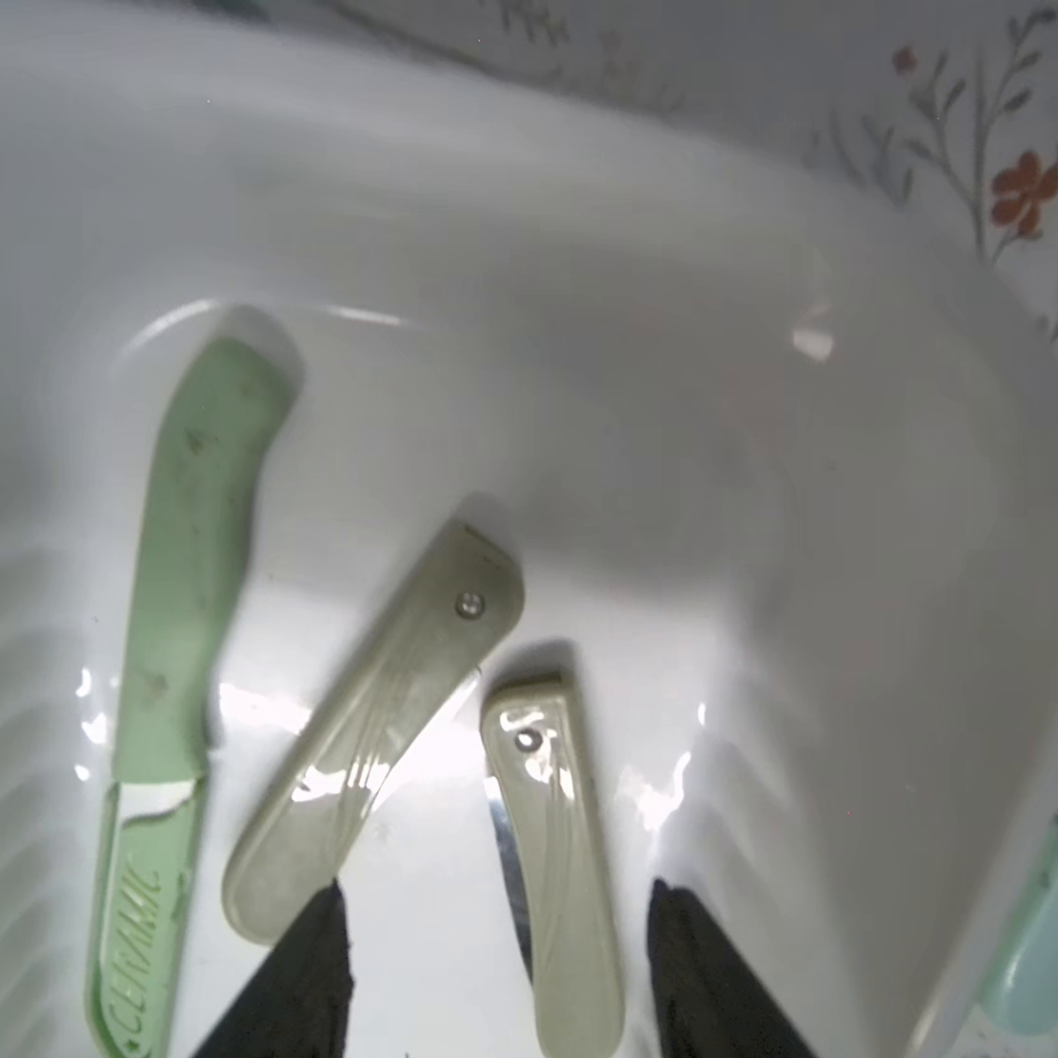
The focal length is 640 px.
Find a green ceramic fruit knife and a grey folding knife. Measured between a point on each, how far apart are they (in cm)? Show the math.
Green ceramic fruit knife: at (178, 552), depth ~ 12.2 cm
Grey folding knife: at (379, 731), depth ~ 14.0 cm
Gap across the image ~ 5.0 cm
Depth gap = 14.0 - 12.2 = 1.8 cm
Total distance = sqrt(gap across the image**2 + depth gap**2) = sqrt(5.0**2 + 1.8**2) = 5.3 cm
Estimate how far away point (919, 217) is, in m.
0.12
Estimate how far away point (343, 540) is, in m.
0.13
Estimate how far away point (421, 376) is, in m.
0.12
